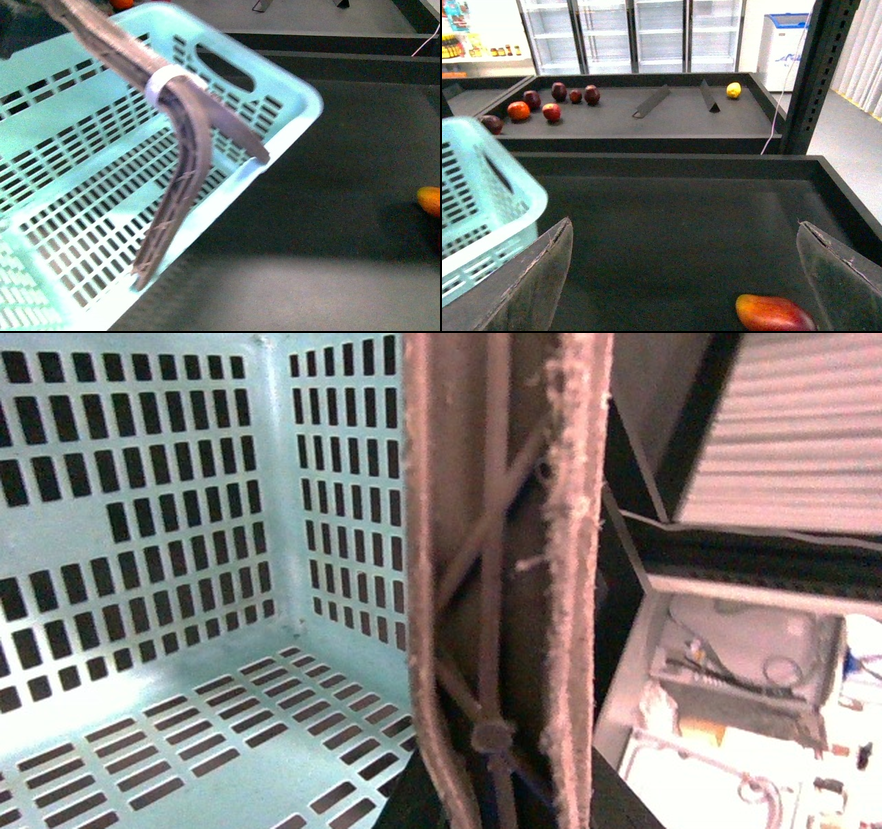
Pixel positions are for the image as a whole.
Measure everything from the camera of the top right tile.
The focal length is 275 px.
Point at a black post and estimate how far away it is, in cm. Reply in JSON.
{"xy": [806, 76], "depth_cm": 70.6}
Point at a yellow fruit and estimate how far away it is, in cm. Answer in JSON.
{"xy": [735, 89], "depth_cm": 132.6}
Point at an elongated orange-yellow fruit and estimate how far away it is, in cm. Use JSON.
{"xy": [774, 312], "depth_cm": 42.8}
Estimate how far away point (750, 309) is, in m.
0.446
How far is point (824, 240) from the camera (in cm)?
8.6
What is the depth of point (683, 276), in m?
0.534
